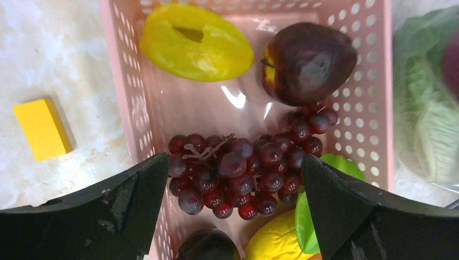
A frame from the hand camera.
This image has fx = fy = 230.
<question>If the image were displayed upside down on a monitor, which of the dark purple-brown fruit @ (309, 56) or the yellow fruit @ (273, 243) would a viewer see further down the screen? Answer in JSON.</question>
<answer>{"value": "the dark purple-brown fruit"}</answer>
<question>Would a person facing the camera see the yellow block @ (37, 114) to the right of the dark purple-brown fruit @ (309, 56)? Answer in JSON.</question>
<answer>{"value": "yes"}</answer>
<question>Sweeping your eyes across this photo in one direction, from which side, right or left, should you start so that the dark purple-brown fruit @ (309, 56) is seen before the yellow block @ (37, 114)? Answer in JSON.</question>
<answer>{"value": "right"}</answer>
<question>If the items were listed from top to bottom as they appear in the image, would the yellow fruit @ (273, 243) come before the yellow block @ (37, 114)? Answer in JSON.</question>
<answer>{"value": "no"}</answer>
